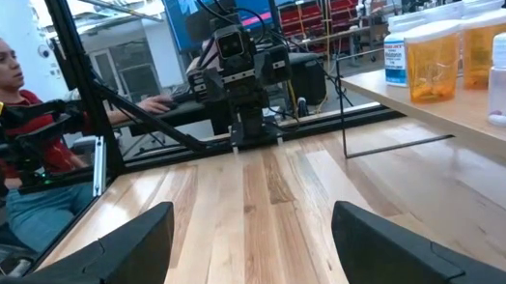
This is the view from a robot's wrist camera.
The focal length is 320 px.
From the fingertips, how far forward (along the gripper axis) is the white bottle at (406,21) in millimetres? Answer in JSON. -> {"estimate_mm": 325}
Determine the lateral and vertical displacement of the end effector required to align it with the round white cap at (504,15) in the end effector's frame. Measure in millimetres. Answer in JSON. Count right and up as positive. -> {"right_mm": 241, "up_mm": 81}
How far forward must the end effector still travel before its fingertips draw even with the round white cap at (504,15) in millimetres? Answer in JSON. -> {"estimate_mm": 218}
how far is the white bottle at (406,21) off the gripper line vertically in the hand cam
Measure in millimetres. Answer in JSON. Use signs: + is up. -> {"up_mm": 84}
